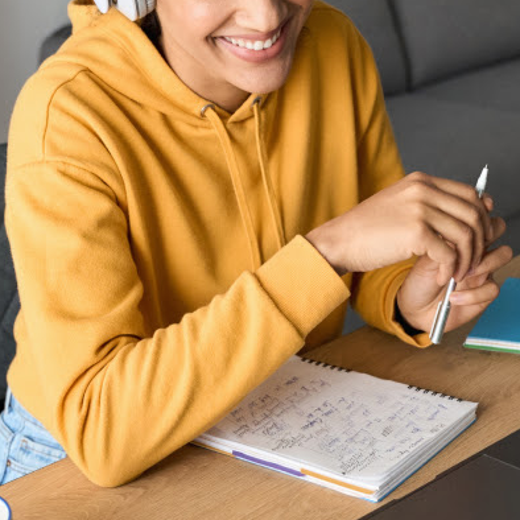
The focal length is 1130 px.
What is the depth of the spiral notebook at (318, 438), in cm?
98.7
